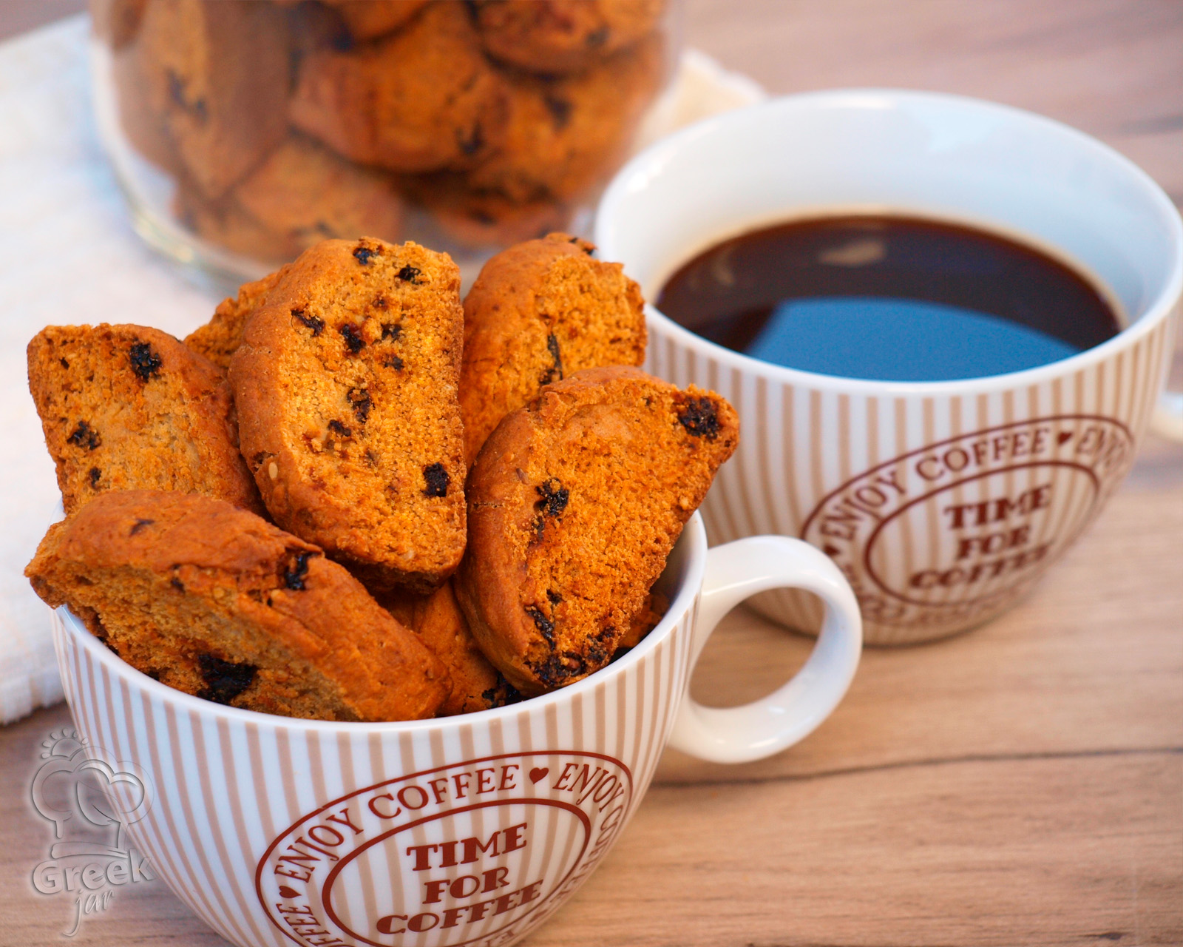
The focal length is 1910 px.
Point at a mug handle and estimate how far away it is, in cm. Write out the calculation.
Pixel: (798, 690)
Edges: (741, 761), (800, 541)
Apparent span = √((800 − 741)² + (761 − 541)²) = 228 px
True span ≈ 4.2 cm
Depth = focal length × true span ÷ apparent span = 1910 × 4.2 ÷ 228 = 35.2 cm
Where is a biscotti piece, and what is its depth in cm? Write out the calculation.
Pixel: (234, 611)
Edges: (46, 536), (447, 692)
Apparent span = √((447 − 46)² + (692 − 536)²) = 430 px
True span ≈ 6.5 cm
Depth = focal length × true span ÷ apparent span = 1910 × 6.5 ÷ 430 = 28.9 cm
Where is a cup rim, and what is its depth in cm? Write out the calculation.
Pixel: (429, 723)
Edges: (65, 676), (690, 610)
Apparent span = √((690 − 65)² + (676 − 610)²) = 628 px
True span ≈ 9.7 cm
Depth = focal length × true span ÷ apparent span = 1910 × 9.7 ÷ 628 = 29.5 cm
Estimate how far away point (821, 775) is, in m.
0.370
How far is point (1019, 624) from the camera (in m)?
0.405
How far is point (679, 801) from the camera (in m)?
0.365
